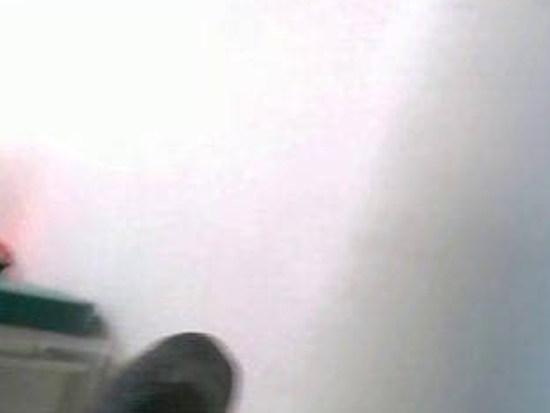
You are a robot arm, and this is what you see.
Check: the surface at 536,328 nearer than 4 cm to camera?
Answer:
no
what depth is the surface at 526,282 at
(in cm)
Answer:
approximately 6.1 cm
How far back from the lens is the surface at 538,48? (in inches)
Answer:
approximately 2.6 in
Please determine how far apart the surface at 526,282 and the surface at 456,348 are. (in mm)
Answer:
approximately 8 mm
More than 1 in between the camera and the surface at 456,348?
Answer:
yes
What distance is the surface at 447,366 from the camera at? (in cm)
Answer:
approximately 6.1 cm
